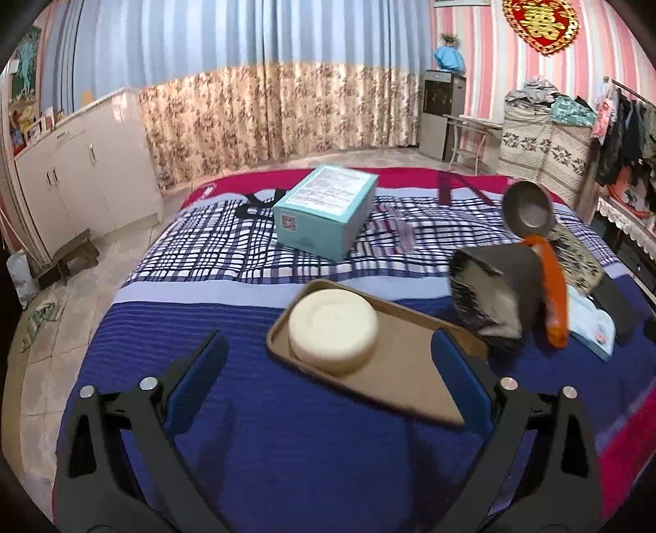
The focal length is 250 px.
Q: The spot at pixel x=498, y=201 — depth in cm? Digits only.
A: 31.5
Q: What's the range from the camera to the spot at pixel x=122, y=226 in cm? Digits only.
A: 133.8
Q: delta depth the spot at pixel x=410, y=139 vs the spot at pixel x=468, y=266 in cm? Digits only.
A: 242.9
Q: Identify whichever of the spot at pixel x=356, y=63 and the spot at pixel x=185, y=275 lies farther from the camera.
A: spot at pixel x=356, y=63
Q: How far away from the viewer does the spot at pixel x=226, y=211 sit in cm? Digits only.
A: 29.7
